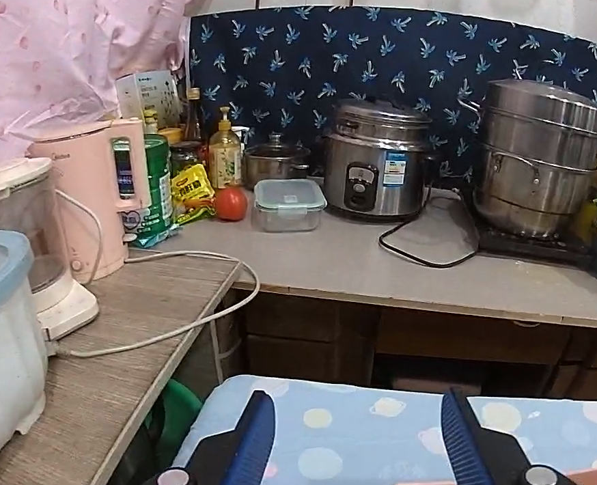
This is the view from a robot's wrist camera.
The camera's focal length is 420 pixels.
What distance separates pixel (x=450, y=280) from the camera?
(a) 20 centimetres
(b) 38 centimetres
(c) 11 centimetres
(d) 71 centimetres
d
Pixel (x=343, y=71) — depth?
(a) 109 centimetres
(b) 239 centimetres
a
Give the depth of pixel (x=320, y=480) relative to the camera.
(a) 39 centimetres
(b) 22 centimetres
a
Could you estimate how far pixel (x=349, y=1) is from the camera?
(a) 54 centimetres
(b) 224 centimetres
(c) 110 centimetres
c
